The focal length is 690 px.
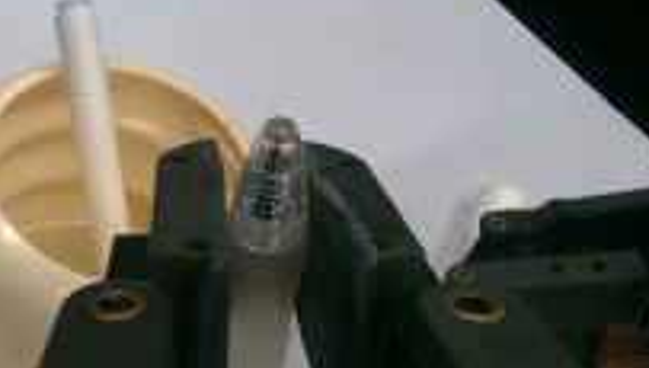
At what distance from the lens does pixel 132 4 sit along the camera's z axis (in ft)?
1.253

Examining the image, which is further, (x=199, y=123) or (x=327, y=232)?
(x=199, y=123)

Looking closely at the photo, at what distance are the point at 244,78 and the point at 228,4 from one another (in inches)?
2.37

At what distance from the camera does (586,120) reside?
49.1cm

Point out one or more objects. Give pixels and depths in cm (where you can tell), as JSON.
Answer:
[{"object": "clear pen", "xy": [257, 292]}, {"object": "cream ring-shaped holder", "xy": [14, 209]}, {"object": "white pen", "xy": [87, 113], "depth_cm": 20.0}]

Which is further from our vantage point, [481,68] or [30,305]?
[481,68]

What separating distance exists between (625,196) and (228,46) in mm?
246

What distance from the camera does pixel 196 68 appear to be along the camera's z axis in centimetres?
37.3

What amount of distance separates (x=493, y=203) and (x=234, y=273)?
0.287m

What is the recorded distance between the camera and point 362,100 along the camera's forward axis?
1.350 ft

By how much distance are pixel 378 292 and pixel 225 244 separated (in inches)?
0.76

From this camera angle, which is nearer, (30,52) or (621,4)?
(30,52)

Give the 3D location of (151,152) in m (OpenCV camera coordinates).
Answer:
(-0.063, -0.012, 0.244)

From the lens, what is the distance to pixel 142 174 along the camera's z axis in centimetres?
25.0

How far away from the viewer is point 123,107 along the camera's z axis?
0.227m

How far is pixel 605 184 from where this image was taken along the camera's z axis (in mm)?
455

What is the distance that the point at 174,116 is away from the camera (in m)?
0.232

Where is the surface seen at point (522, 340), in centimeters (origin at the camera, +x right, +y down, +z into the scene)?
(1.9, 1.6, 7.4)
